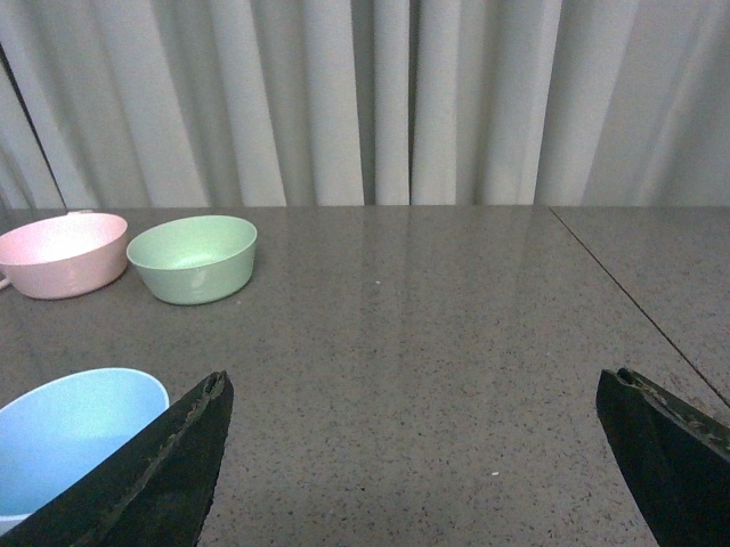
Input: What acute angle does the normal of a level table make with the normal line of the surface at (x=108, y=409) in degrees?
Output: 76°
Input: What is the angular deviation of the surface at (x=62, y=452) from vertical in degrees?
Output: 16°
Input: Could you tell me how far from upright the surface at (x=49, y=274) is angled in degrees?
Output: 14°
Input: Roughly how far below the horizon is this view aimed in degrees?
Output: 29°
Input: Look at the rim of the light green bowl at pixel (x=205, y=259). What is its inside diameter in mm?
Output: 113 mm
